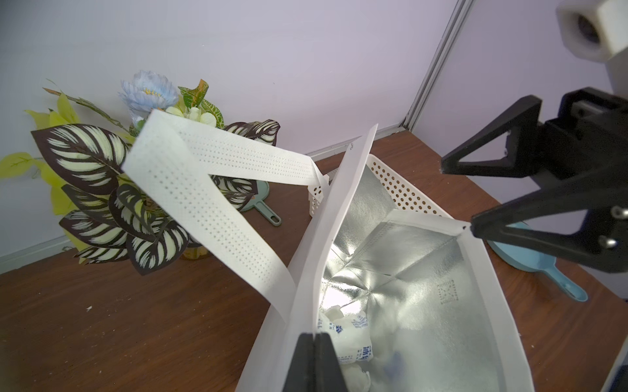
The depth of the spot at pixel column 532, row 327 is 440 mm.
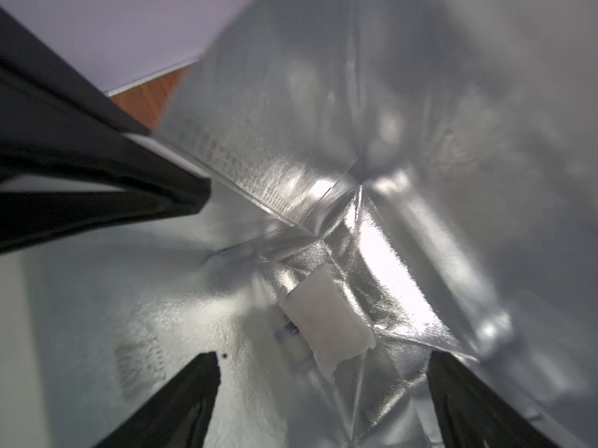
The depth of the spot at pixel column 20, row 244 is 77 mm.
